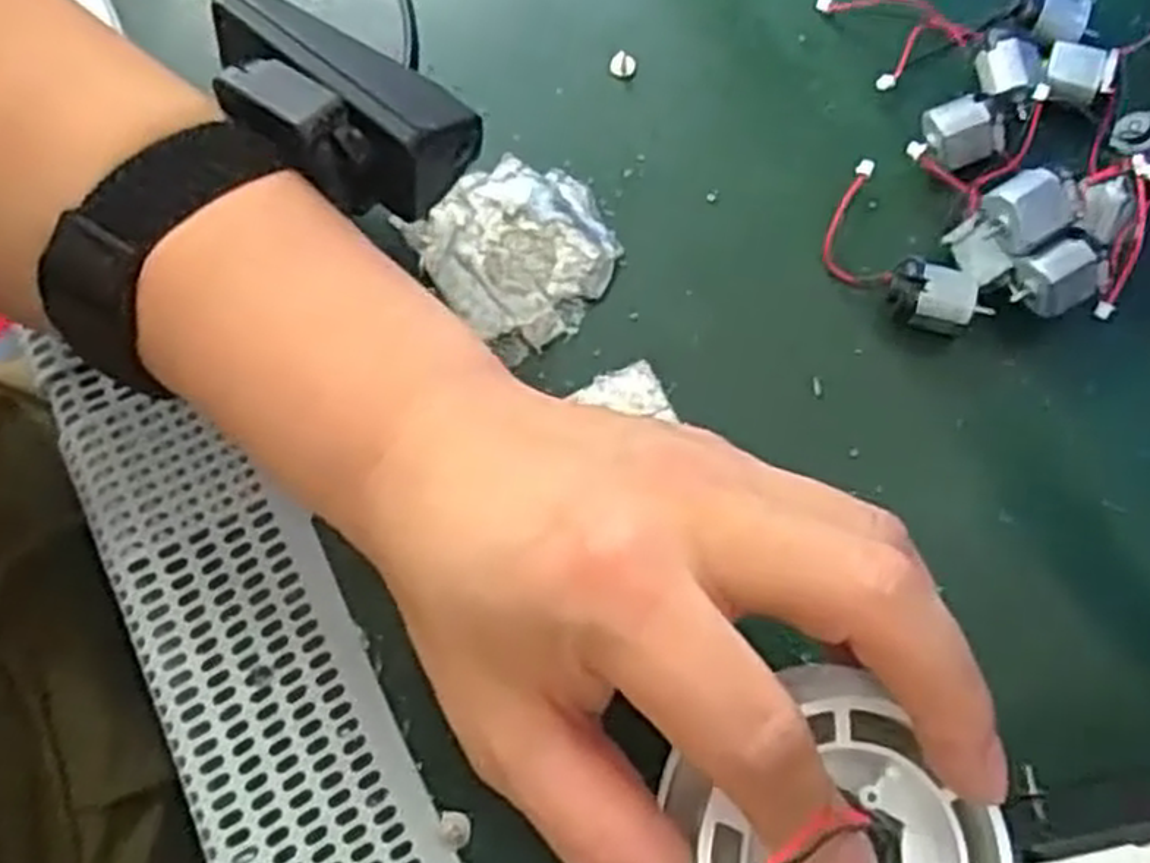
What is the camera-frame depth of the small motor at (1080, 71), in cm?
32.6
